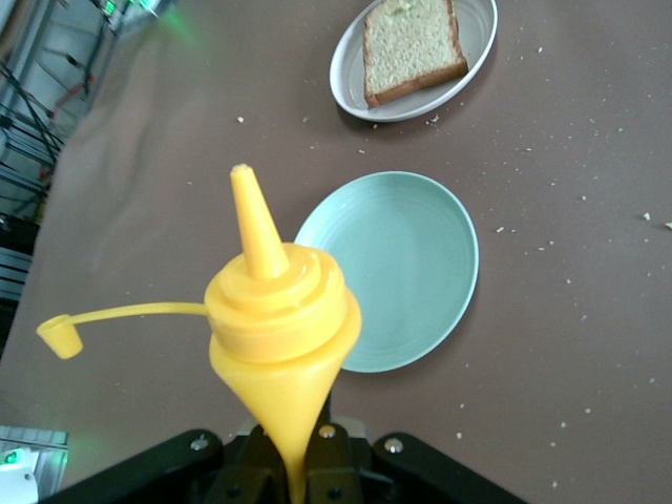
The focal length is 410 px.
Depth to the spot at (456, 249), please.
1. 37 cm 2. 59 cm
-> 1
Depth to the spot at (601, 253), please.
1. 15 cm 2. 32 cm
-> 2
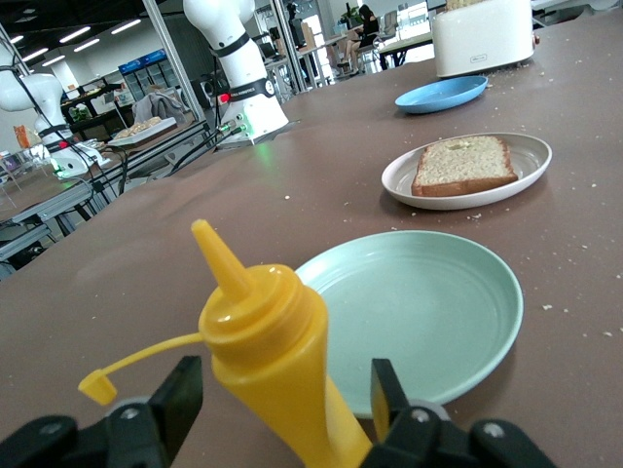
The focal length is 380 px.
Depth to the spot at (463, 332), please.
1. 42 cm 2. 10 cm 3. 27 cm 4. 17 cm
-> 3
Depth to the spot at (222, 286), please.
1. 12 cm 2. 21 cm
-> 1
